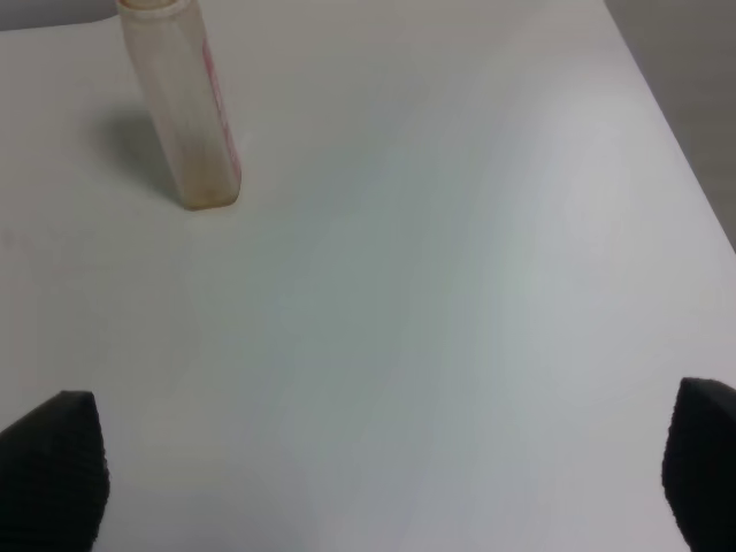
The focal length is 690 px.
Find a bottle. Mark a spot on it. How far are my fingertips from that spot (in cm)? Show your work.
Where the fingertips would meet: pixel (392, 458), depth ≈ 12.0 cm
Bottle: pixel (184, 104), depth ≈ 39.2 cm
Forward = object depth − fingertip depth = 39.2 − 12.0 = 27.2 cm
Right of the fingertips ≈ -10.6 cm
Down from the fingertips ≈ -13.0 cm
Total distance = √(forward² + right² + down²) = √(27.2² + (-10.6)² + (-13.0)²) = 32.0 cm
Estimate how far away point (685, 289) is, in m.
0.41
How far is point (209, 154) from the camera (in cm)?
42.7
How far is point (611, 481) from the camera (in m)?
0.34
